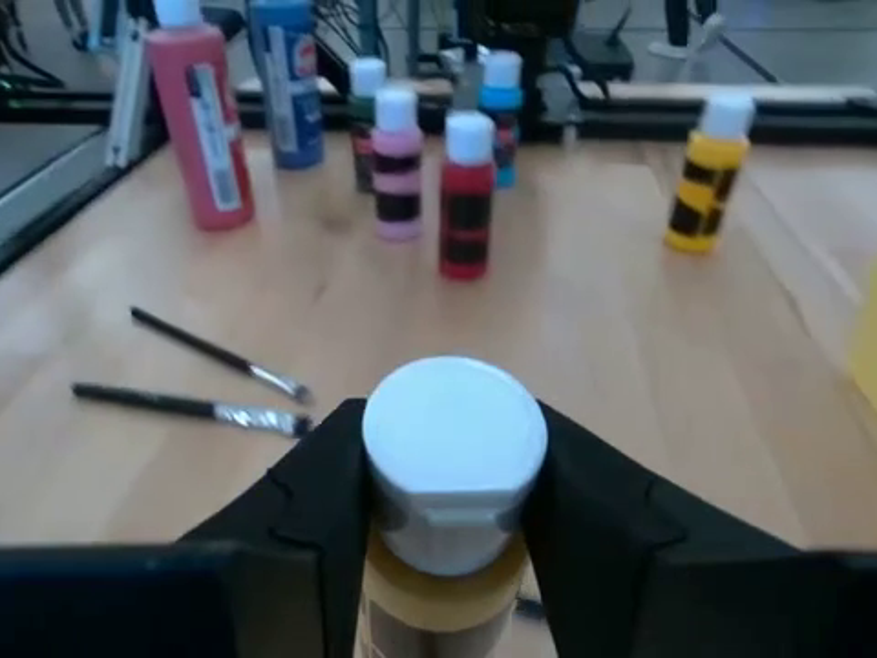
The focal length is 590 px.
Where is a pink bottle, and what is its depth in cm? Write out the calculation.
Location: (185, 44)
Edges: (166, 119), (234, 107)
Size in the image = √((234 − 166)² + (119 − 107)²) = 69 px
Actual size ≈ 4.7 cm
Distance from the camera = focal length × actual size ÷ size in the image = 590 × 4.7 ÷ 69 = 40.2 cm
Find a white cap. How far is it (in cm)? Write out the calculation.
Location: (454, 421)
Edges: (441, 357), (478, 568)
Size in the image = √((478 − 441)² + (568 − 357)²) = 214 px
Actual size ≈ 3.3 cm
Distance from the camera = focal length × actual size ÷ size in the image = 590 × 3.3 ÷ 214 = 9.1 cm
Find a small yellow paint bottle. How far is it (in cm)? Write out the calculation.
Location: (717, 145)
Edges: (691, 251), (731, 93)
Size in the image = √((731 − 691)² + (251 − 93)²) = 163 px
Actual size ≈ 10.0 cm
Distance from the camera = focal length × actual size ÷ size in the image = 590 × 10.0 ÷ 163 = 36.2 cm
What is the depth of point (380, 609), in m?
0.099
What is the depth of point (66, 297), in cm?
38.7
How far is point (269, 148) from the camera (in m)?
0.583
